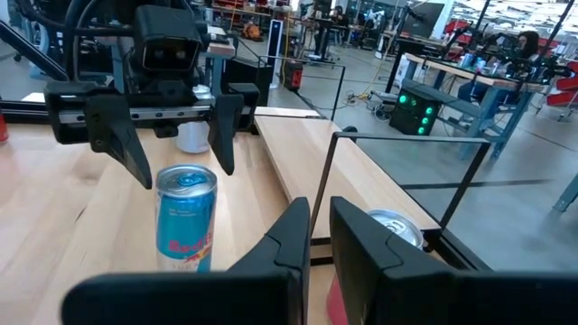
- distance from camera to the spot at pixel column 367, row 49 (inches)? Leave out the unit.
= 189.7
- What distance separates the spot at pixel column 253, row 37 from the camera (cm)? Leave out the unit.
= 447.4
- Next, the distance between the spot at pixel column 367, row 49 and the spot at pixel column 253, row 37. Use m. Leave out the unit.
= 1.856
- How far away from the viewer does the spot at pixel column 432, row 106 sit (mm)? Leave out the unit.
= 3159
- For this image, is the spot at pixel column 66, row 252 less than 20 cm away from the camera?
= nope
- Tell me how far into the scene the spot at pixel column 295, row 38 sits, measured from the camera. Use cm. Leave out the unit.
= 446.4
